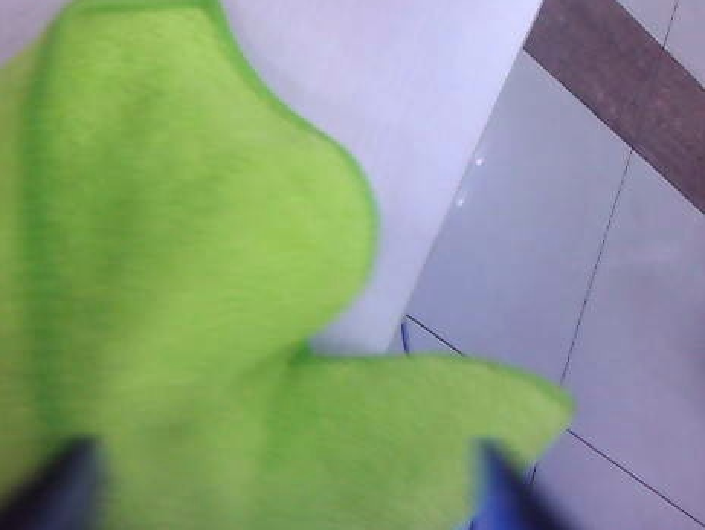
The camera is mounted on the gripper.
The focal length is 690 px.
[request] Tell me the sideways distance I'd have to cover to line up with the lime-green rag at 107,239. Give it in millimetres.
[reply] Left by 51 millimetres.
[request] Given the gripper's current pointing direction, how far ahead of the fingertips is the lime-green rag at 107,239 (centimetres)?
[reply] 7.4 centimetres.
